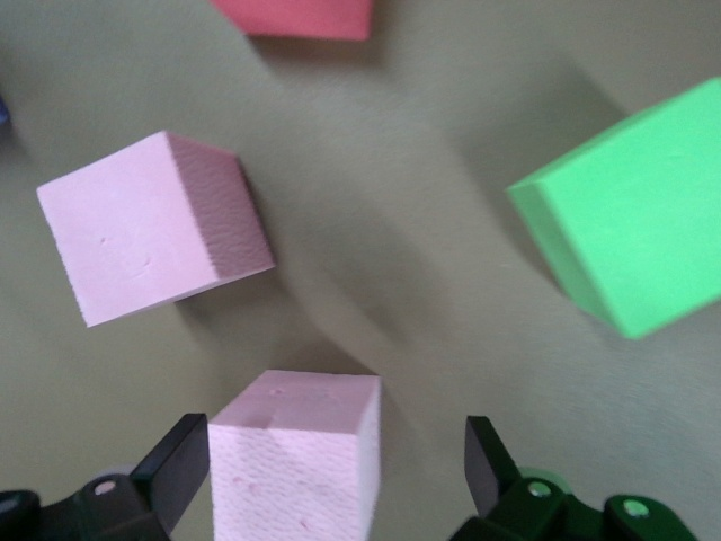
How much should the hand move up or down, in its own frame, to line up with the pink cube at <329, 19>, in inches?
It's 6.6 in up.
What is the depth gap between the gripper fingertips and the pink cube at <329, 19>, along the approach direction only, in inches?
1.3 in from the fingertips.
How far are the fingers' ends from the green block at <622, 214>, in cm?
I estimate 12.7 cm.
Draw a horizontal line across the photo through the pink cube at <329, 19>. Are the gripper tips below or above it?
In the photo, the gripper tips are below the pink cube at <329, 19>.
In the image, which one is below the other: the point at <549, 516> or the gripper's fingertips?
In the image, the point at <549, 516> is below the gripper's fingertips.
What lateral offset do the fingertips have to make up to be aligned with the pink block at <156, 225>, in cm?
From here, 6.9 cm left.
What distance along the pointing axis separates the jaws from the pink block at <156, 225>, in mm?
9 mm from the fingertips.
